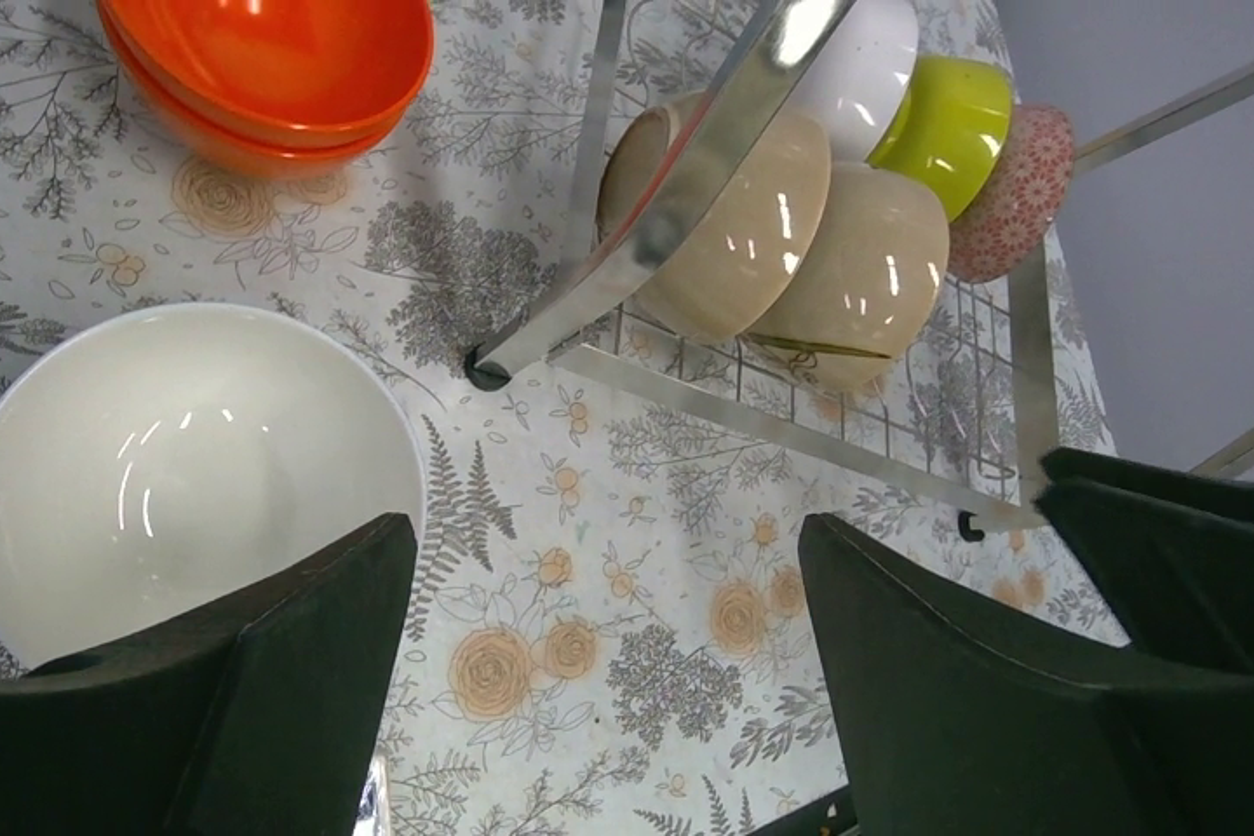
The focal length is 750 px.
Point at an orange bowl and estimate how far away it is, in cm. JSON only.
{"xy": [296, 70], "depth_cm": 29.3}
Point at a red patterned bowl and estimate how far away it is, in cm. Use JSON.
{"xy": [1000, 227], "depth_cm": 44.8}
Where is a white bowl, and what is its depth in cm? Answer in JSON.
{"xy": [195, 444], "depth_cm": 25.2}
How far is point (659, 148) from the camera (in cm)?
30.2
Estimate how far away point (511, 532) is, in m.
0.35
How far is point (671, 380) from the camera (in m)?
0.39
